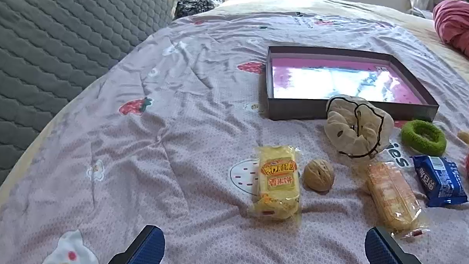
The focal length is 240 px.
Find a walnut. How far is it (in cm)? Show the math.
Position in the image: (318, 174)
Endpoints: (313, 191), (324, 159)
Apparent size = √((324 − 313)² + (191 − 159)²) = 34 px
Real size ≈ 3.5 cm
Distance = focal length × real size ÷ apparent size = 240 × 3.5 ÷ 34 = 24.7 cm
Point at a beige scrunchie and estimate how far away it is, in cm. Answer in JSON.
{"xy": [358, 127], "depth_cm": 29.4}
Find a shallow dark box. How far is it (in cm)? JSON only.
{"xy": [303, 108], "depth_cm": 34.8}
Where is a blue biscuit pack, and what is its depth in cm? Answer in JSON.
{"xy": [440, 180], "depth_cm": 21.8}
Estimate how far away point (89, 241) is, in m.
0.194
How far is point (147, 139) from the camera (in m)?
0.310
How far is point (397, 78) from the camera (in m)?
0.458
